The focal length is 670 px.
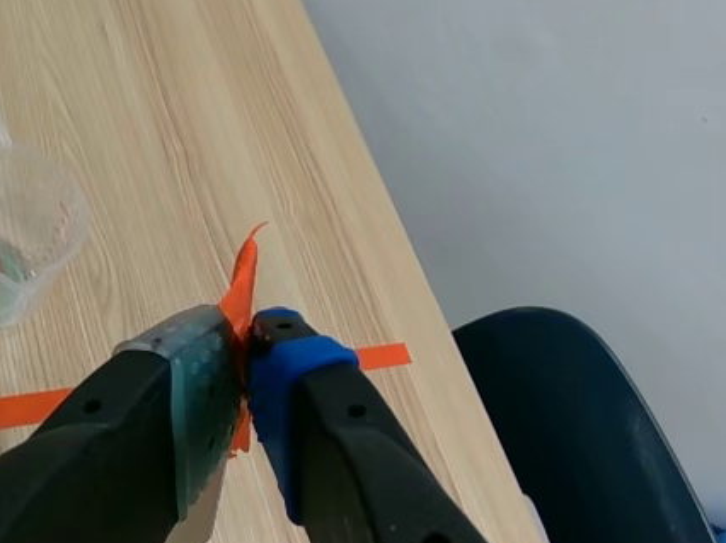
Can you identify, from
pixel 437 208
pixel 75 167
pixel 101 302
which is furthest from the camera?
pixel 437 208

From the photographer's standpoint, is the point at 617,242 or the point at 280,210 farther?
the point at 617,242

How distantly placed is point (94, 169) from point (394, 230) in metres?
0.292

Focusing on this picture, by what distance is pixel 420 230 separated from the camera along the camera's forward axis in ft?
4.003

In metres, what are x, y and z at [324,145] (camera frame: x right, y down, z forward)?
(-0.039, -0.125, 0.678)

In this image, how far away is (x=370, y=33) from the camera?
38.09 inches

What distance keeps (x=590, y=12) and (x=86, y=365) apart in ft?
2.556

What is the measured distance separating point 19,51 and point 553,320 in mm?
519

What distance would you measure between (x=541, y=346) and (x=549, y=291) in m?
0.667

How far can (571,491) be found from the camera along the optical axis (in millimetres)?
602

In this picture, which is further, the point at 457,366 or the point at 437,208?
the point at 437,208

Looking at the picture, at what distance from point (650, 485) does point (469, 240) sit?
67.6cm

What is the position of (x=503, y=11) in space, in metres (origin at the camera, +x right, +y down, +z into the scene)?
(0.184, -0.344, 0.921)

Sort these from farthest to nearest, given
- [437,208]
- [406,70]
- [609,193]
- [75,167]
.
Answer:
[437,208] → [609,193] → [406,70] → [75,167]

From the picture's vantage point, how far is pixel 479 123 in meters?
1.047

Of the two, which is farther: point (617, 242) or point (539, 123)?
point (617, 242)

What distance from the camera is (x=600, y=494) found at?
1.940ft

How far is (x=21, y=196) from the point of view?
412 mm

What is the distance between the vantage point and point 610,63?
0.945m

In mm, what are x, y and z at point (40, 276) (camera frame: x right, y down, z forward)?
(-175, 2, 350)

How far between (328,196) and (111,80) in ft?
0.713

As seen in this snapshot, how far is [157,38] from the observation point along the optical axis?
623mm

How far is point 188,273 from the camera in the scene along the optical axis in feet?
1.667
